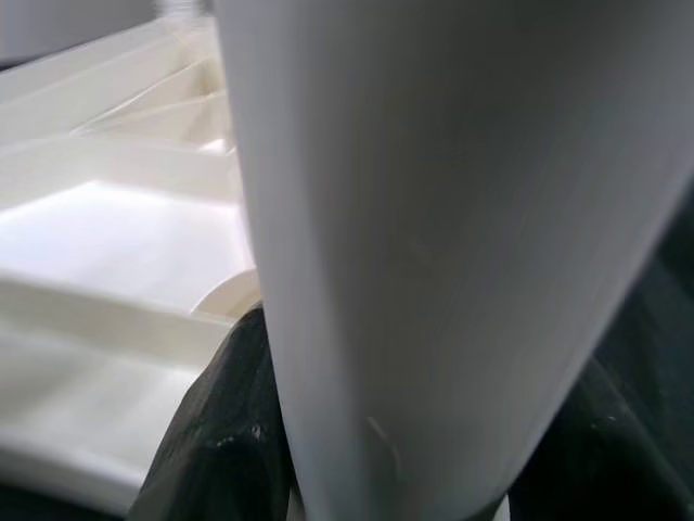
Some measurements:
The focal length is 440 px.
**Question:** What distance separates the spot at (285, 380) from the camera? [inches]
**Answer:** 2.4

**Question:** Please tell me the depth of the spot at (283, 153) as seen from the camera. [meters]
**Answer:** 0.056

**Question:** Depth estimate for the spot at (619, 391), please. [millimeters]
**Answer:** 62

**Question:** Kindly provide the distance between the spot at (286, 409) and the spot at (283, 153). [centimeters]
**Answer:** 3.5

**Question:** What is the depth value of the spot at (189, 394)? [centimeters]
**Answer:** 6.6

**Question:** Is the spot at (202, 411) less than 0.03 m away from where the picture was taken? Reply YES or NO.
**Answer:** NO

